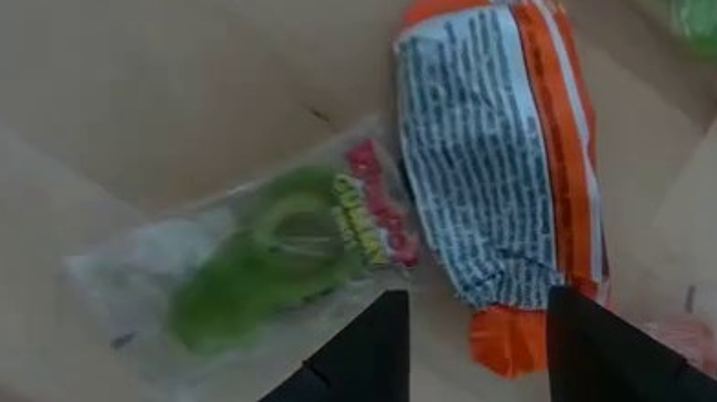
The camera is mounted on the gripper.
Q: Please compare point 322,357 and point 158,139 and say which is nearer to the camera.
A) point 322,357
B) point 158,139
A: A) point 322,357
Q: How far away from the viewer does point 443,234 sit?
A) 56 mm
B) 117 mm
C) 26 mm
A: B) 117 mm
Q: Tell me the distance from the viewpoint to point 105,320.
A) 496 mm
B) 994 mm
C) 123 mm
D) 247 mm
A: C) 123 mm
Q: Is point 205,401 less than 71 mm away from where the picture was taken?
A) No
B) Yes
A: A) No
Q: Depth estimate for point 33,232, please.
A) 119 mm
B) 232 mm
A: A) 119 mm
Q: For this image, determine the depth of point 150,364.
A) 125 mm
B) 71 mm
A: A) 125 mm
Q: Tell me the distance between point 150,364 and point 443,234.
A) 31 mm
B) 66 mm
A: B) 66 mm
